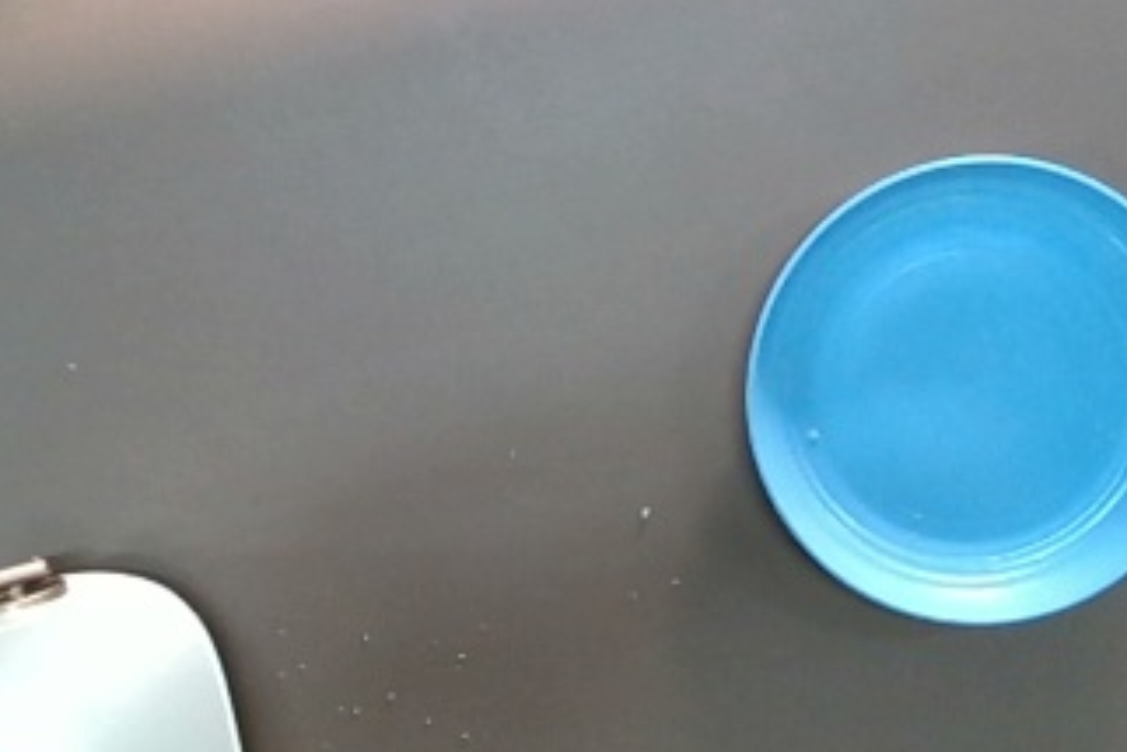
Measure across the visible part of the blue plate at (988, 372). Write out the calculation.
Actual size ≈ 19.5 cm
Edge pixels: (983, 159), (983, 620)
Size in pixels = 620 - 159 = 461 px
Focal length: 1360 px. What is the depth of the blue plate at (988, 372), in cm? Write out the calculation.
Depth = focal length * actual size / size in pixels = 1360 * 19.5 / 461 = 57.5 cm
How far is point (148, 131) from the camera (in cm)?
58.3
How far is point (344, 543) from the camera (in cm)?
59.4
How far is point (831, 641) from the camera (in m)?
0.60
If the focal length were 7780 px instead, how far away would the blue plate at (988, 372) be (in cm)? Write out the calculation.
Depth = focal length * actual size / size in pixels = 7780 * 19.5 / 461 = 329.1 cm
